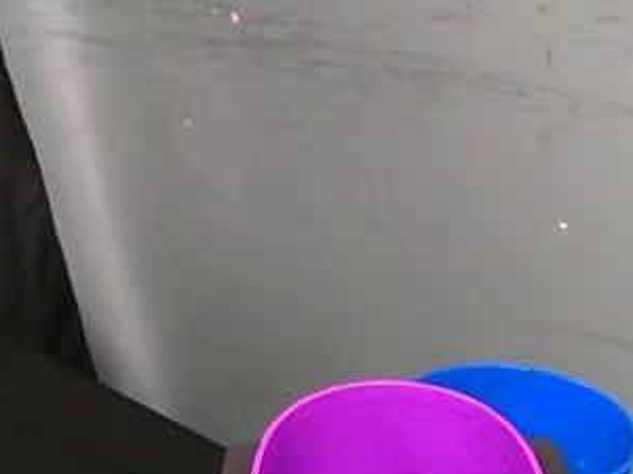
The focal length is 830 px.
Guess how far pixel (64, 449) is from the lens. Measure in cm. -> About 50.4 cm.
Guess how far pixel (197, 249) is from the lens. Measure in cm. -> About 93.1 cm.
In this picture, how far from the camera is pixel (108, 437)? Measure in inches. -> About 20.2 in.
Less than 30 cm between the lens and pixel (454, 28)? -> No.
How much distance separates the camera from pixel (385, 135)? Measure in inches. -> About 27.6 in.
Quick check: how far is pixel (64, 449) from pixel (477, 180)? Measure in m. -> About 0.364 m.
